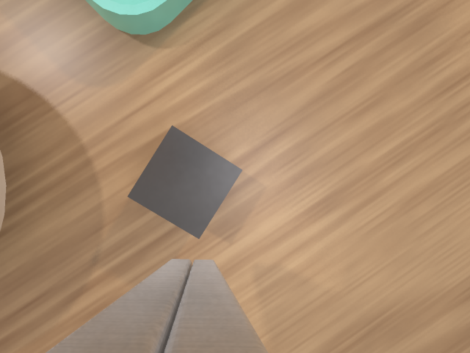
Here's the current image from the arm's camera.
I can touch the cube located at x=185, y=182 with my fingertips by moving 0.7 cm left, 1.7 cm up and 3.9 cm forward.
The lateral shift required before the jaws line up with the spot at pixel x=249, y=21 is 1.9 cm right.
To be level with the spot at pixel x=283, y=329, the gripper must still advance 6.7 cm.
